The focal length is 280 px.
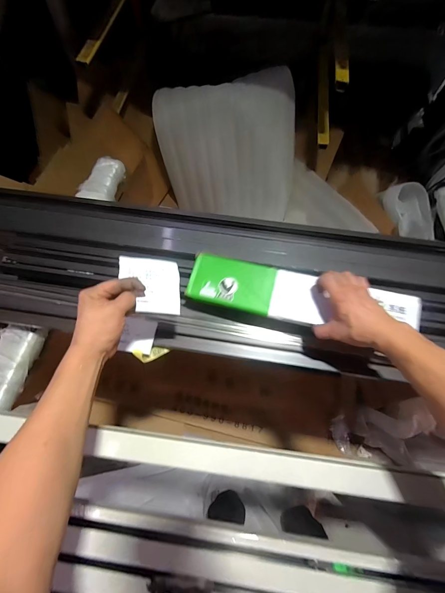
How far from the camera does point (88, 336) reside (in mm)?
386

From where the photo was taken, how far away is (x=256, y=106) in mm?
1133

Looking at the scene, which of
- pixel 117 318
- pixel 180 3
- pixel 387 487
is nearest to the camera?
pixel 117 318

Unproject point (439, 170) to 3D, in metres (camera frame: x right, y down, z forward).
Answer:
(1.150, -0.670, 1.507)

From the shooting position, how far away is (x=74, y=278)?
64.7 centimetres

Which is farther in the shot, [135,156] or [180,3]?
[180,3]

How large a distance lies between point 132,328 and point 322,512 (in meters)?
1.265

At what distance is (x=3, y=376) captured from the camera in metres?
0.586

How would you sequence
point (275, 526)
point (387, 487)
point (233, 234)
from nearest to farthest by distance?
point (387, 487)
point (233, 234)
point (275, 526)

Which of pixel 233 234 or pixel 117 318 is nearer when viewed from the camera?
pixel 117 318

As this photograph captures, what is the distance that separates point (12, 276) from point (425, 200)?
131.0cm

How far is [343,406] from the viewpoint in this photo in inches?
50.01

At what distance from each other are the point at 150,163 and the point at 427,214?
1156mm

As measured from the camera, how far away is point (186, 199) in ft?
4.540

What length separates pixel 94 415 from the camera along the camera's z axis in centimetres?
109.4

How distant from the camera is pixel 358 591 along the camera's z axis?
43.4 centimetres

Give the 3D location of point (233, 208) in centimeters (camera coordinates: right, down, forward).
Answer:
(5.4, -42.4, 137.1)

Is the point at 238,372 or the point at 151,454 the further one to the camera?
the point at 238,372

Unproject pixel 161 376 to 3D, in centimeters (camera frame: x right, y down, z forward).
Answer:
(-26.5, 35.1, 124.6)

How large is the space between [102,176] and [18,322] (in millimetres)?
444

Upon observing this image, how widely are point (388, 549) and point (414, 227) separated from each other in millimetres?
1210

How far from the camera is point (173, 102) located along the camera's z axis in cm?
114.6

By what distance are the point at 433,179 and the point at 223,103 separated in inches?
48.82
